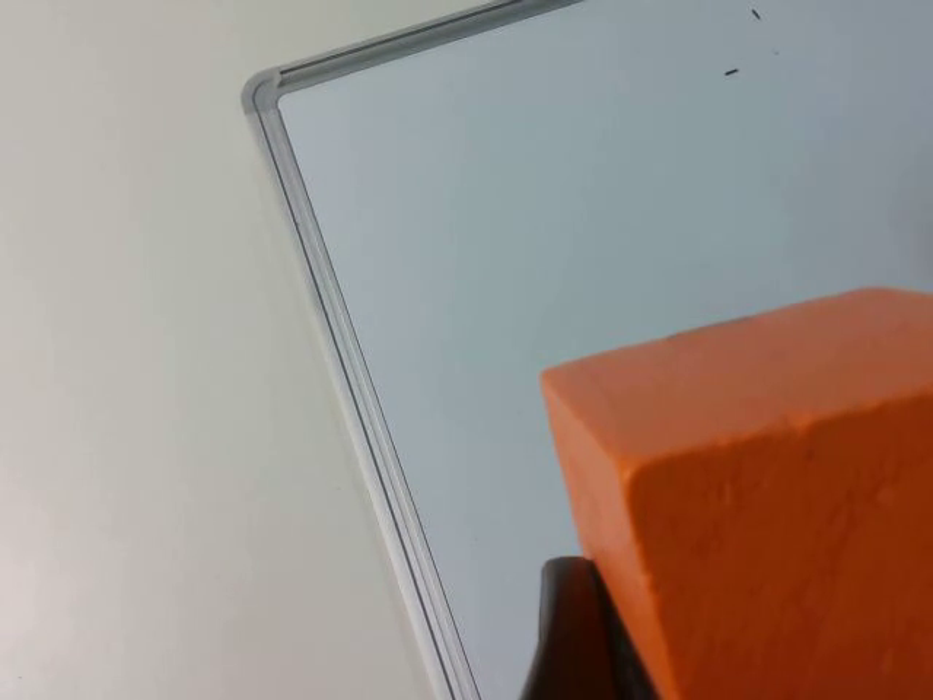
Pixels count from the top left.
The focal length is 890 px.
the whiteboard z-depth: 45.1 cm.
